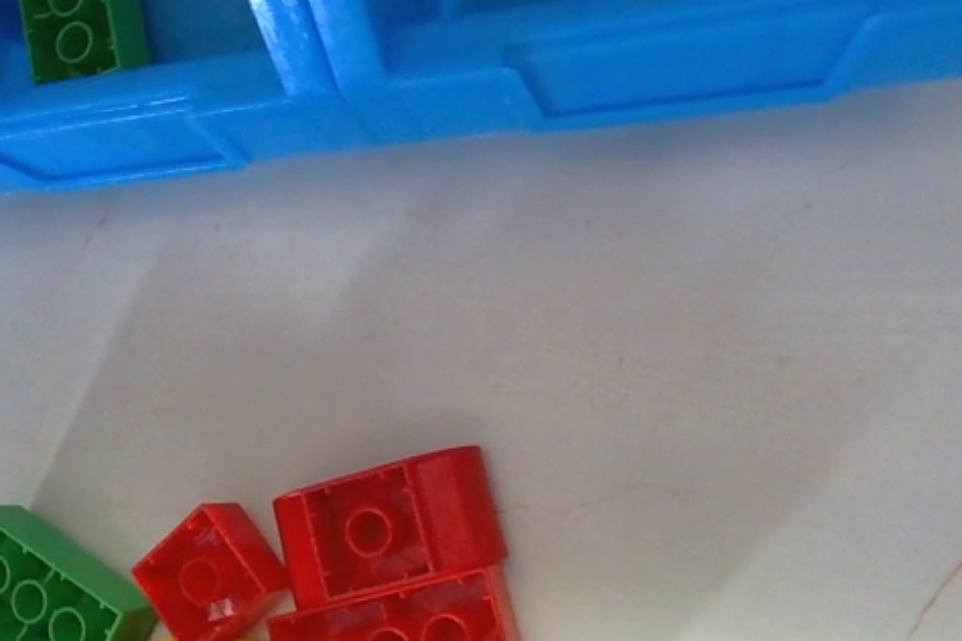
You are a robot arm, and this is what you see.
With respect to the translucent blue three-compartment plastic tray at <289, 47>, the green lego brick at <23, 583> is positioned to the left in the frame.
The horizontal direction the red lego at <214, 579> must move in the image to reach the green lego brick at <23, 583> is left.
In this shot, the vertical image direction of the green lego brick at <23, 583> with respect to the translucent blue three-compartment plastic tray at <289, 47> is down.
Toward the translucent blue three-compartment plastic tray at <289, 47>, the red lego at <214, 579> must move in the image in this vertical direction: up.
